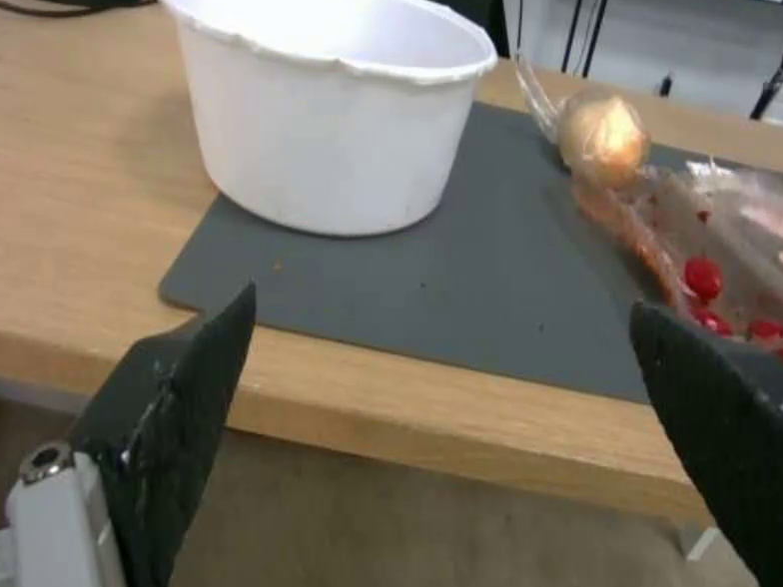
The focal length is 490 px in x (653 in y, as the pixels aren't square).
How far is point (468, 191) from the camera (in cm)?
41.3
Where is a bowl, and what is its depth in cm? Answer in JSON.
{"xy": [324, 106], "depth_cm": 27.7}
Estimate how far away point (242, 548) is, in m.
1.002
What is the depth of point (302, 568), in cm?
99.5
